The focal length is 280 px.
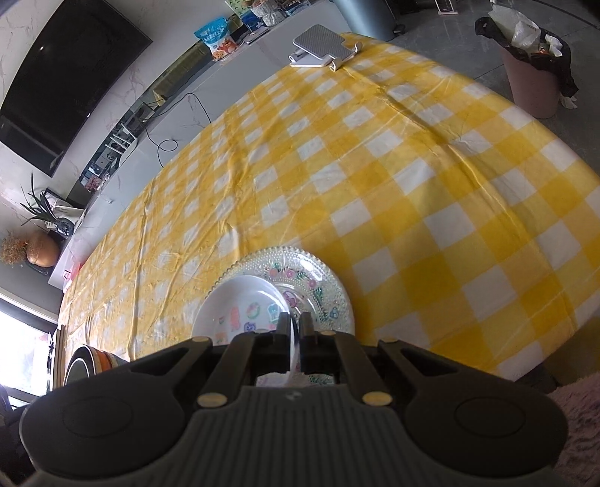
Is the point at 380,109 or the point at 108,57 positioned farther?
the point at 108,57

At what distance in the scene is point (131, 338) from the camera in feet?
1.132

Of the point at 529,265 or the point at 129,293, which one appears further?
the point at 129,293

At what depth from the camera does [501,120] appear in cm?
18.2

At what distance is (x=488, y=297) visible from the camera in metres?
0.145

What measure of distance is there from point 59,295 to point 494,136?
3.193m

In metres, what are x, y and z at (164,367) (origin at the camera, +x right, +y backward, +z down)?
(-0.039, -0.072, 0.034)

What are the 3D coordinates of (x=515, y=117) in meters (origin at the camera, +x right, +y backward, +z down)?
(0.200, -0.174, -0.123)

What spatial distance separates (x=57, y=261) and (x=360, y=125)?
2705mm

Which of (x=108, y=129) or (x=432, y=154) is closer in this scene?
(x=432, y=154)

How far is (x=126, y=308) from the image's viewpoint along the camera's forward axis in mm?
392

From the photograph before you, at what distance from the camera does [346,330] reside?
0.171 meters

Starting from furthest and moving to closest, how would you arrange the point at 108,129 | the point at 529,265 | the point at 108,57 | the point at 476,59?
the point at 108,129
the point at 108,57
the point at 476,59
the point at 529,265

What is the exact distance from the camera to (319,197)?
0.260 metres

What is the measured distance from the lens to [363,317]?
7.35 inches

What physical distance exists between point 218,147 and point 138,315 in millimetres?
296

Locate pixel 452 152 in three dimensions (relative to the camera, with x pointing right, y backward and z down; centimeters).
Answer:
(13.1, -19.8, -8.4)

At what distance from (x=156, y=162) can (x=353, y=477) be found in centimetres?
180.8

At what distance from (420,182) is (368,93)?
0.163m

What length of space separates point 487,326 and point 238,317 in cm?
16.1

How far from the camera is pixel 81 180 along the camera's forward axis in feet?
5.447

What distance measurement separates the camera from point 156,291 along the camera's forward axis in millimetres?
354

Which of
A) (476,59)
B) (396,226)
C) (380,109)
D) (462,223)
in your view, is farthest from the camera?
(476,59)
